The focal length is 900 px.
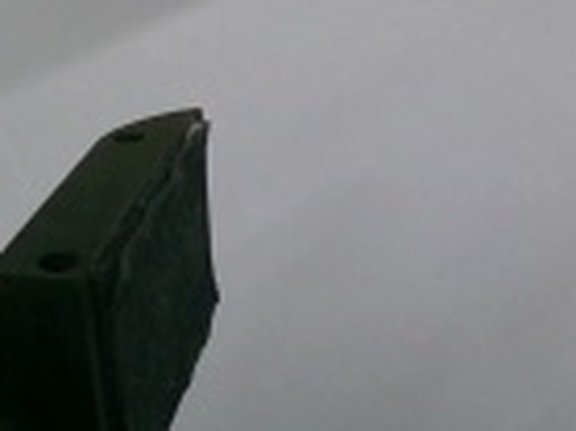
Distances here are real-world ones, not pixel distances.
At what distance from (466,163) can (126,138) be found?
0.09 meters

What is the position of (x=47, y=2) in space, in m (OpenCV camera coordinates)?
(-0.056, -0.051, 0.219)

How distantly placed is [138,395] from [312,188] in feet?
0.33

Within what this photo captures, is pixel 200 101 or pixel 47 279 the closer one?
pixel 47 279

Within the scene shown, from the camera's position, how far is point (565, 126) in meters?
0.18

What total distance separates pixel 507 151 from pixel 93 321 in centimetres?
12.4

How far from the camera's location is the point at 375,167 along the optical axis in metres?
0.18

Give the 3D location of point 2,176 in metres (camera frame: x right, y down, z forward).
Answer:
(-0.056, -0.008, 0.189)

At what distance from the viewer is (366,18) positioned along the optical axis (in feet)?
0.68

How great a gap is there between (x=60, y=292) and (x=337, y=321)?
0.305ft

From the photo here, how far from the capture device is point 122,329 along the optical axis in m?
0.08

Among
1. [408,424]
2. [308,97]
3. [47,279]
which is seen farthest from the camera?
[308,97]

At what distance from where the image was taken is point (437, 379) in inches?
6.13

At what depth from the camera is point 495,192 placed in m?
0.18

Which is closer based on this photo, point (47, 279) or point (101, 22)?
point (47, 279)

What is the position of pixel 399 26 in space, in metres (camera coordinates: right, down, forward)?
(0.026, -0.044, 0.205)

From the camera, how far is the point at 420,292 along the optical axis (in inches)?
6.52

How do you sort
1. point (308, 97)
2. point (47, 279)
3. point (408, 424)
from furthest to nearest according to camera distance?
point (308, 97)
point (408, 424)
point (47, 279)

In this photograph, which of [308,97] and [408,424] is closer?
[408,424]

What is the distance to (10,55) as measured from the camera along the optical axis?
8.24 inches

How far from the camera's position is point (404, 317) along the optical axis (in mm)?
163

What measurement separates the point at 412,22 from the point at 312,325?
8.1cm
